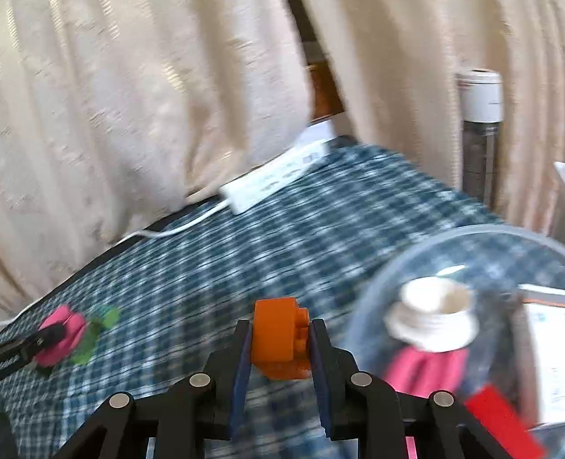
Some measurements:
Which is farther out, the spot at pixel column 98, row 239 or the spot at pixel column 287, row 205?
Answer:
spot at pixel column 98, row 239
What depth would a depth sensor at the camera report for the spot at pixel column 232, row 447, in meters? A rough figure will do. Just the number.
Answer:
0.15
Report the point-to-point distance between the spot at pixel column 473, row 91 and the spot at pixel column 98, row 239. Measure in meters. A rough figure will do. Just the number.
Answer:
0.80
